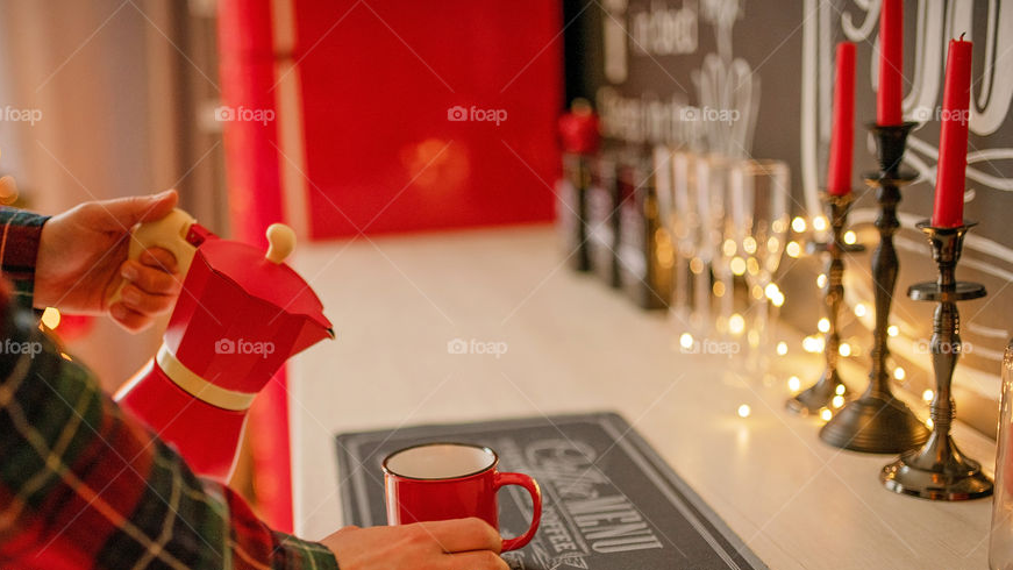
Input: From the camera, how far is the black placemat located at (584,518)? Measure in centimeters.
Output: around 116.3 cm
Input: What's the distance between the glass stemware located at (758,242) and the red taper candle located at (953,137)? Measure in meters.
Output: around 0.361 m
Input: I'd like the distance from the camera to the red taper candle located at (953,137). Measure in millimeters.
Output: around 1100 mm
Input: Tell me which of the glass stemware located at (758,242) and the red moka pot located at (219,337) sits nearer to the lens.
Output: the red moka pot
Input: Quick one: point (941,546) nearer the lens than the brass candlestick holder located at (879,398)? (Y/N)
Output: Y
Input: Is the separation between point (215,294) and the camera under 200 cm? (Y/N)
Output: Y
